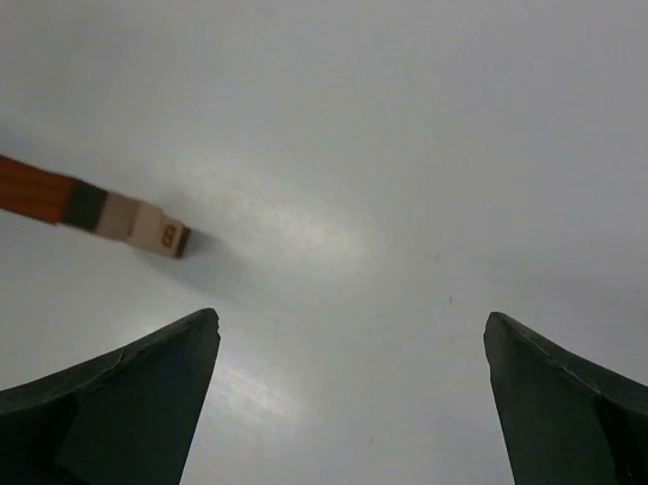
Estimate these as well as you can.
the dark brown block near (29,191) left/right of gripper: Left.
the dark brown block near (29,191) distance from viewpoint: 28.3 cm.
